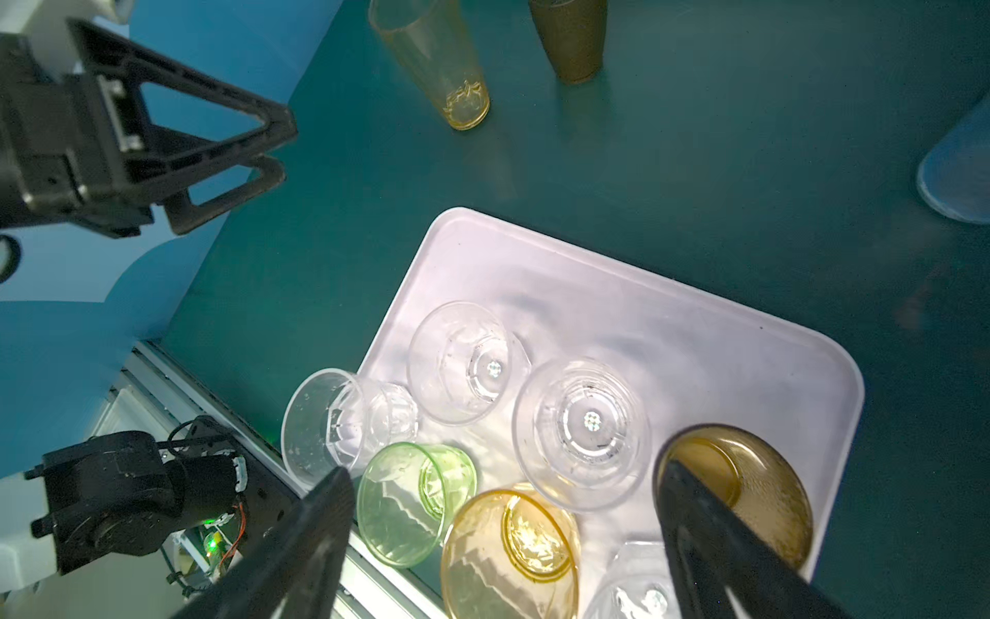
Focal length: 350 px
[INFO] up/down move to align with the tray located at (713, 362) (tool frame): Down: 3.4 in.
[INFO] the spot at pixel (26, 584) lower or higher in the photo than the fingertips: Lower.
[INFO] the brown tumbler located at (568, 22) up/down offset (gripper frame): Up: 5.7 in.
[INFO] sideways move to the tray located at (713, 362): Right: 6.8 in.
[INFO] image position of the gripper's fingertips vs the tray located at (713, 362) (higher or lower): Lower.
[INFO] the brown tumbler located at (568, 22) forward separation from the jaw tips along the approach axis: 13.0 in.
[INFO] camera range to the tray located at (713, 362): 10.8 in.
